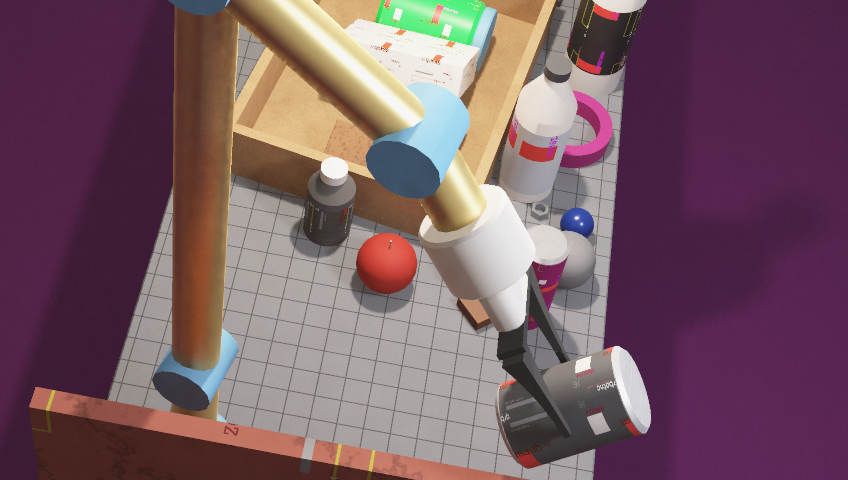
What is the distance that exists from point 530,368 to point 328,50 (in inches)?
11.57

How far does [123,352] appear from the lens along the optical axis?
1.64 metres

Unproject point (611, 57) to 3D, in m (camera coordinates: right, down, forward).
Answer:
(0.230, -0.224, 1.892)

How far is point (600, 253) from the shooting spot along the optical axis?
1.80 meters

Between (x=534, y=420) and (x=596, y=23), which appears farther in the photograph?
(x=596, y=23)

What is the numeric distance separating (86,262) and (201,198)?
1.46 meters

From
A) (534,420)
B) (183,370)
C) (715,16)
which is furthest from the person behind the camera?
(715,16)

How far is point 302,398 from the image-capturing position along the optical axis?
1632 mm

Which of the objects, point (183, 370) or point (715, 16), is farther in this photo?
point (715, 16)

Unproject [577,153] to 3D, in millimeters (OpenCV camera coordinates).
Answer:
(185, -104, 1856)

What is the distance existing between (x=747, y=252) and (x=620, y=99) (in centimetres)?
94.3

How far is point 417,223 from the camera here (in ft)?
5.78

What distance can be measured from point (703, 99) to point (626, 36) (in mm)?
1194

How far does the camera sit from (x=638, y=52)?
3077 mm

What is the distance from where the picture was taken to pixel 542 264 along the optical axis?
161.7cm

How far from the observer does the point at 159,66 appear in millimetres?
2886

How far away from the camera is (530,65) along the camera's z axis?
1.87 m

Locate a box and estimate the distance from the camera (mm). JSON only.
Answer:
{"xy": [418, 55], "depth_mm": 1798}
